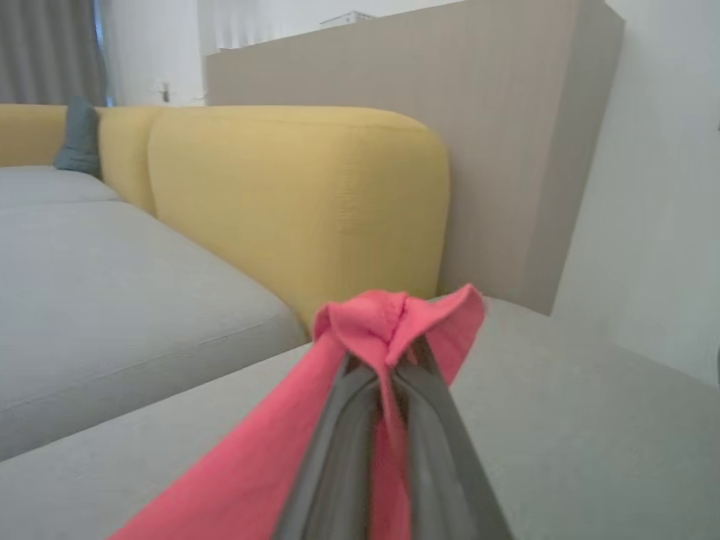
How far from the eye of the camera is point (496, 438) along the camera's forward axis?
1.079ft

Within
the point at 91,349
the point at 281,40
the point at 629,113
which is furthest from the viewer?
the point at 281,40

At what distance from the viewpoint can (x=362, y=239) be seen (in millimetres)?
641

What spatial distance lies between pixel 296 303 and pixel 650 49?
87.4 cm

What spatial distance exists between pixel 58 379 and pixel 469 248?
714 mm

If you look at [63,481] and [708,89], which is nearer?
[63,481]

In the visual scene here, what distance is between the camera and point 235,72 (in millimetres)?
1416

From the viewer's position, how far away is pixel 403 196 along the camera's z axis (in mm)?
663

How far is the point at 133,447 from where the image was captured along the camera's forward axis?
31.6cm

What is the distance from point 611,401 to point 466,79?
24.76 inches

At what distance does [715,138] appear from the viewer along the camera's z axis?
0.638 metres

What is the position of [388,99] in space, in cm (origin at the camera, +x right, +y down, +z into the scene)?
(6.8, -40.3, 87.7)

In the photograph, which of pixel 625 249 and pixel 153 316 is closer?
pixel 153 316

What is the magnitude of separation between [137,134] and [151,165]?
187 millimetres

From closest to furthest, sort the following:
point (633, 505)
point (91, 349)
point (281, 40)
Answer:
point (633, 505) → point (91, 349) → point (281, 40)

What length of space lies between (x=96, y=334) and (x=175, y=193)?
2.539 ft

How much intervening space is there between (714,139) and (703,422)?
1.921 feet

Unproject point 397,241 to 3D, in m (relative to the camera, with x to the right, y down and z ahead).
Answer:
(0.072, -0.054, 0.687)

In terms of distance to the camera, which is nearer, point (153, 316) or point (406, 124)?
point (153, 316)

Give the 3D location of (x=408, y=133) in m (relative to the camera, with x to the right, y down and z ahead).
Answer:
(0.088, -0.245, 0.664)

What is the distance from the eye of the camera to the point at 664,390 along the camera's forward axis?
41.7cm

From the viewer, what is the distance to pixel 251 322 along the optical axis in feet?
2.042

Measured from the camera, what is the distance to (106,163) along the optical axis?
186.7cm
